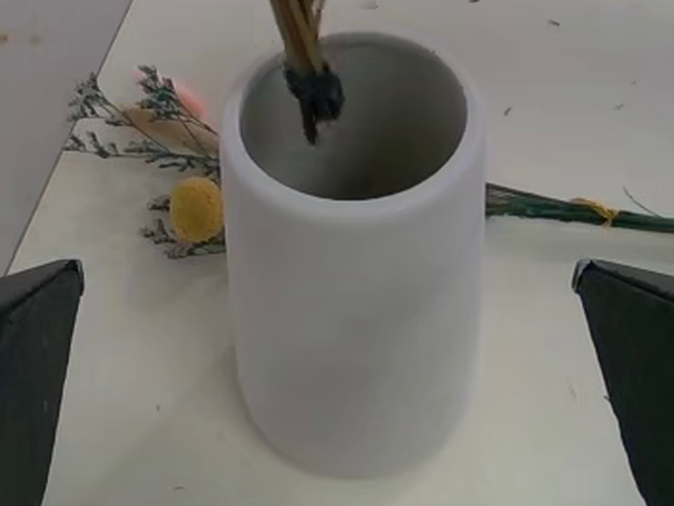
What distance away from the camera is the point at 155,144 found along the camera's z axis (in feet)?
1.082

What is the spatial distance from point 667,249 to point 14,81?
310mm

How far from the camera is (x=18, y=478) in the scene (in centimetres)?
7.6

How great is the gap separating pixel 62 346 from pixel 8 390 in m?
0.021

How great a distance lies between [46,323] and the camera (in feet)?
0.283

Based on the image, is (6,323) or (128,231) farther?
(128,231)

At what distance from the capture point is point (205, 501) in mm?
250

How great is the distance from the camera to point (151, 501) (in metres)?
0.250

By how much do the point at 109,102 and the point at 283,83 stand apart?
0.198m

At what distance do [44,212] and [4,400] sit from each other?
10.41 inches

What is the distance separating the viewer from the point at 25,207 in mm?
323

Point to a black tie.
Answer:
[312,102]

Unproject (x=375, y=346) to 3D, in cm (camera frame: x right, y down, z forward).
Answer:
(0.9, 2.3, 19.2)

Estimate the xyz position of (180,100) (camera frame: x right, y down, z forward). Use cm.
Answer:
(-7.2, -7.0, 33.9)

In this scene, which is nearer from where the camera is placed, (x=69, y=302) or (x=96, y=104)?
(x=69, y=302)

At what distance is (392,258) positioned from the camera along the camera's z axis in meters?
0.168

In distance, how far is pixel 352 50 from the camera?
0.603 feet

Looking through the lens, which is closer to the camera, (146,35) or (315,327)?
(315,327)
